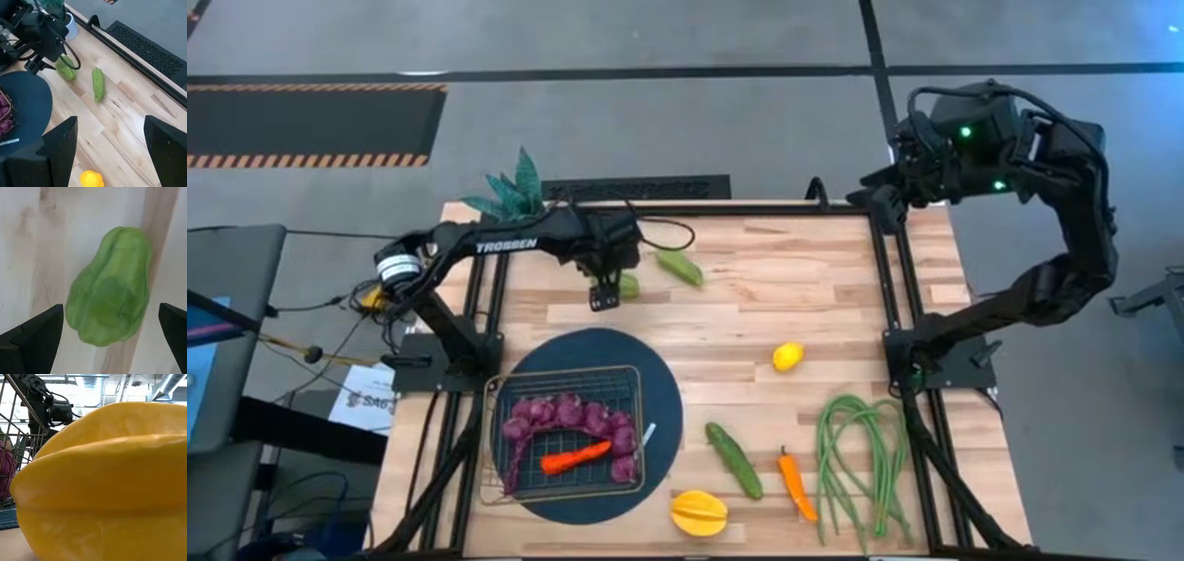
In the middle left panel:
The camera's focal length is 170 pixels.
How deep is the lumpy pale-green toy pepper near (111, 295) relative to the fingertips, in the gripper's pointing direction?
0.6 in

